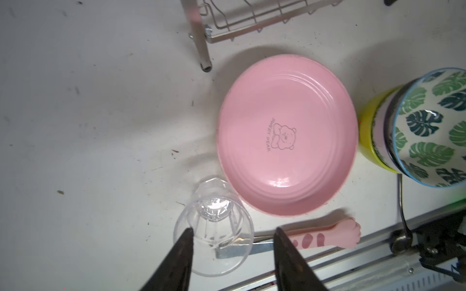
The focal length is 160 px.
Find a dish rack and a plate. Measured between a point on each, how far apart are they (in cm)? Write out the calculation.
Dish rack: pixel (250, 17), depth ≈ 24.3 cm
Plate: pixel (287, 127), depth ≈ 23.7 cm
Gap across the image ≈ 16.3 cm
Depth gap = 24.3 - 23.7 = 0.6 cm
Distance = sqrt(gap across the image^2 + depth gap^2) = sqrt(16.3^2 + 0.6^2) = 16.3 cm
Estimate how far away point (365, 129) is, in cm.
22.1
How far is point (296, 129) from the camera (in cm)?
23.9
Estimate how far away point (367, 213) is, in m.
0.287
